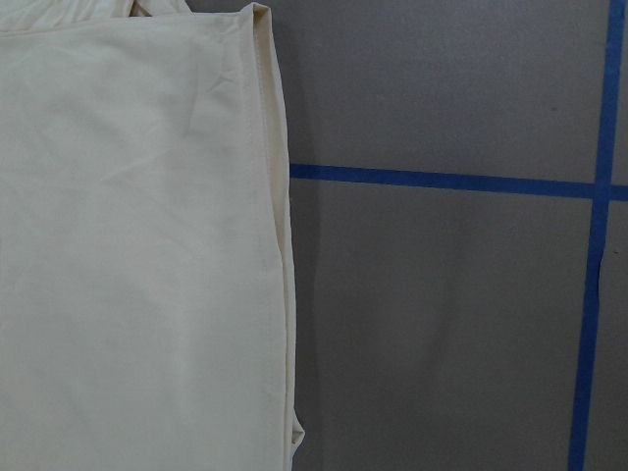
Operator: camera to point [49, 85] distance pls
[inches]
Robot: 13.2 in
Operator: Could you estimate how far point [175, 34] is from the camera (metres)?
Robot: 0.324 m
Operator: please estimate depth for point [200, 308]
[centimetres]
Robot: 31.5 cm
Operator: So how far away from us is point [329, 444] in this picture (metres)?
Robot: 0.309 m
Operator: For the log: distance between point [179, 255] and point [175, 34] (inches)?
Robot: 6.2 in
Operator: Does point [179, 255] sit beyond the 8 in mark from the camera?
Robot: yes
